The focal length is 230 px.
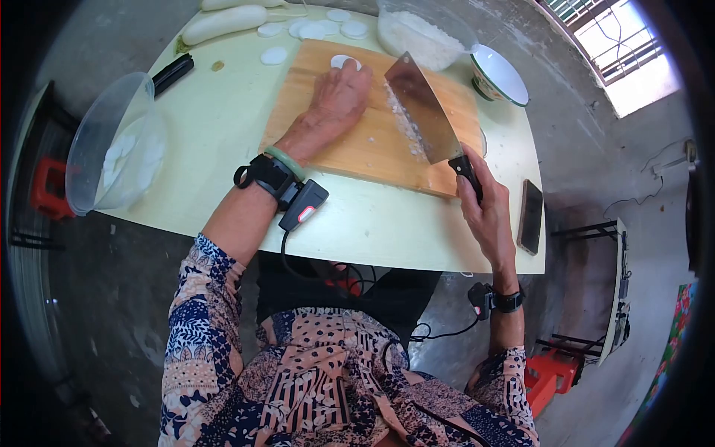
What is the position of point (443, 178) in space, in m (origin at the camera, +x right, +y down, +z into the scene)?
(0.142, -0.066, 0.349)

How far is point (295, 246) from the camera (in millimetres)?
301

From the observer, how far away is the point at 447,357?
1.07 metres

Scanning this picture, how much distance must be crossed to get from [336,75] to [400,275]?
493 mm

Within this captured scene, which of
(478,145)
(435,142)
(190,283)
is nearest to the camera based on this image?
(190,283)

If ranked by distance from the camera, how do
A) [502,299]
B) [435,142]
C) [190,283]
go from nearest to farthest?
[190,283]
[502,299]
[435,142]

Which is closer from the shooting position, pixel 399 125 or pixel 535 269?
pixel 399 125

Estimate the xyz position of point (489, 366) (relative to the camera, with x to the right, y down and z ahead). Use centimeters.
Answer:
(23.2, 25.6, 28.6)

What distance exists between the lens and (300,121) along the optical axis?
0.840 ft

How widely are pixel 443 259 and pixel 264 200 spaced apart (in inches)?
10.89

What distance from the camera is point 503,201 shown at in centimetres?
25.2

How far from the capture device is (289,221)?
0.885ft

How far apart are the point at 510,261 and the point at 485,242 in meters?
0.06

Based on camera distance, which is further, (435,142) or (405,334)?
(405,334)

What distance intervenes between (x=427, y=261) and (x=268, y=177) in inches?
10.06

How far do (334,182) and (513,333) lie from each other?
0.39 metres

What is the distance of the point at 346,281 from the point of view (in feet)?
1.74

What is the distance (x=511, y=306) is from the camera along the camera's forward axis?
28.2cm

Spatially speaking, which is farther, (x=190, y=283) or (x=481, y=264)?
(x=481, y=264)

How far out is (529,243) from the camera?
45.9 cm

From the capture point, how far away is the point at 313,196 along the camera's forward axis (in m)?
0.28

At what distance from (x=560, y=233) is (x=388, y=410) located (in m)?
2.53

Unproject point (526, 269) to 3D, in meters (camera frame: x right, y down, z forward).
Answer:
(0.370, 0.109, 0.388)
